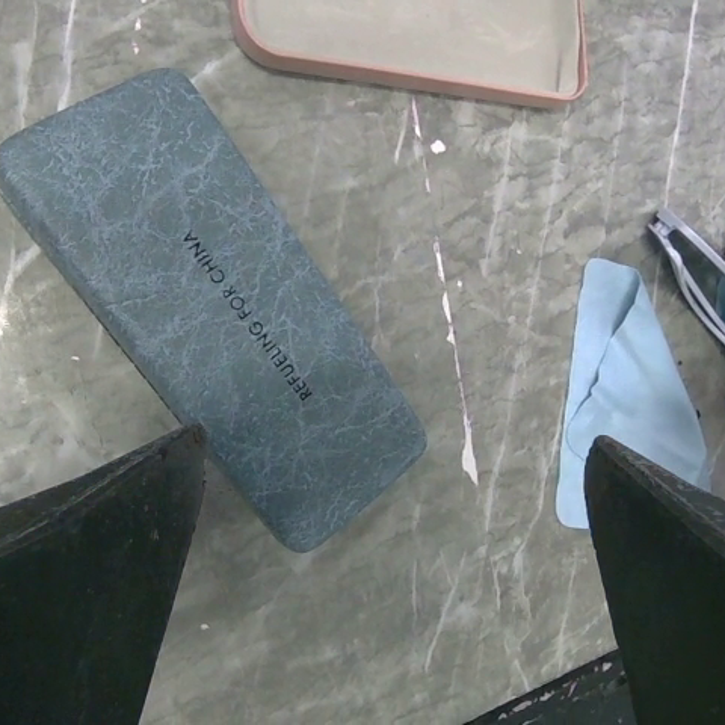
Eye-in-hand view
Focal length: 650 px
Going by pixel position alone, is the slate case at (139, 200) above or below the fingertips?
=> above
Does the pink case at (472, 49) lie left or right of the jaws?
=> right
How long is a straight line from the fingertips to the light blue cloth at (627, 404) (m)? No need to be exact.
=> 0.21 meters
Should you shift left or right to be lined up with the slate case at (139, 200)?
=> left
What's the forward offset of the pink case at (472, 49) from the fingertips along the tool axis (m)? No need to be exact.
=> 0.22 meters
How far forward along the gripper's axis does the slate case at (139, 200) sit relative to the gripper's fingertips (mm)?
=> 86 millimeters
